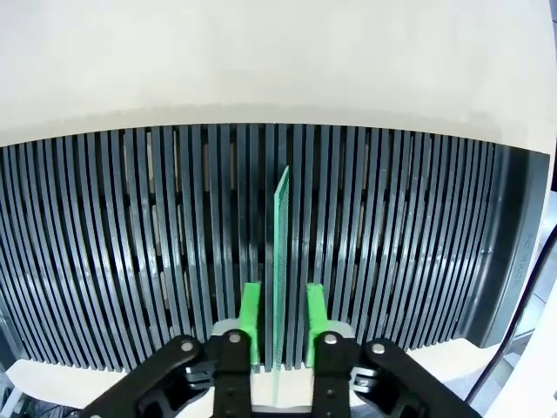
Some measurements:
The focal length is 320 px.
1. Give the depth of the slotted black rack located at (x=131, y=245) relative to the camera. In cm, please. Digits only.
17.8
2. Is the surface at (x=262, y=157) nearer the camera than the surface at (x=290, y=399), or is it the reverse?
surface at (x=262, y=157)
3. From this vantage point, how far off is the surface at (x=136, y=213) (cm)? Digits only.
16.9
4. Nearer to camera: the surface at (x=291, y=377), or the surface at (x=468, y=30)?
surface at (x=468, y=30)
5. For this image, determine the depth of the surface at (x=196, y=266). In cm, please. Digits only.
18.8
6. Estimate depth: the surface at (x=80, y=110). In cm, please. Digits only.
16.5
